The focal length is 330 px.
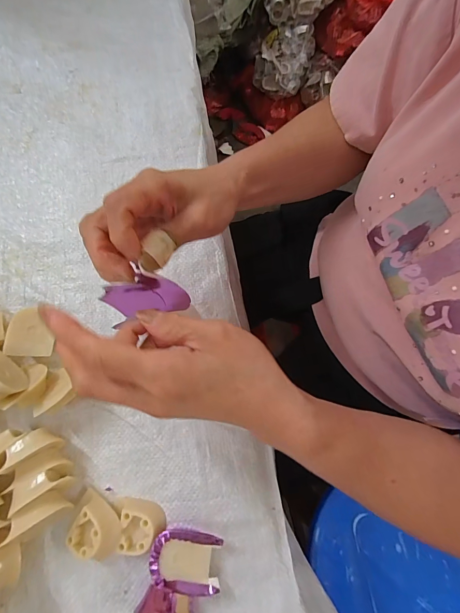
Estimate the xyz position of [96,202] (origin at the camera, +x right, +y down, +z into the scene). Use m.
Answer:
(-0.151, -0.120, 0.364)

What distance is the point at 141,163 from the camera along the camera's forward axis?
0.373m

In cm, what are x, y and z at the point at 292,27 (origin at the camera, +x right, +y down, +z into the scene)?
(19.9, -90.0, 99.0)

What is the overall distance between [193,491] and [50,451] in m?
0.127

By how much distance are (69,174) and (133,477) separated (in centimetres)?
32.6

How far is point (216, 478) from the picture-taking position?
0.307m

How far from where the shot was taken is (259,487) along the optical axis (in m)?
0.310

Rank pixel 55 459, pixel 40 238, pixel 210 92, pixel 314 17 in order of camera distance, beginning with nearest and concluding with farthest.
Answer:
pixel 55 459
pixel 40 238
pixel 314 17
pixel 210 92

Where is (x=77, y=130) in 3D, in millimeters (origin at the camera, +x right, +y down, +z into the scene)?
(-185, -215, 381)

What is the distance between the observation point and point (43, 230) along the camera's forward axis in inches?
13.97

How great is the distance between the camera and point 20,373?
295 millimetres

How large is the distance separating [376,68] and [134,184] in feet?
0.724

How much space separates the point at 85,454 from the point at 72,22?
20.81 inches

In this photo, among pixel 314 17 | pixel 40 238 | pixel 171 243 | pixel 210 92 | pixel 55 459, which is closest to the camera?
pixel 171 243

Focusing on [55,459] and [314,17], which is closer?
[55,459]

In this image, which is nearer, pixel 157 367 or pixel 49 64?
pixel 157 367

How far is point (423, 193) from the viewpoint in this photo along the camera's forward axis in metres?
0.221

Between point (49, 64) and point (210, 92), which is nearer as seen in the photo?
point (49, 64)

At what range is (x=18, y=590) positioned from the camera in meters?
0.291

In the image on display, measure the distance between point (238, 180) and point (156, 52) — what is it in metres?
0.304

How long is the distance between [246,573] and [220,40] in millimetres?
1228

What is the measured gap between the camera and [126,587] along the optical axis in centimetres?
29.4

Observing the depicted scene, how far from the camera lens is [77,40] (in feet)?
1.318
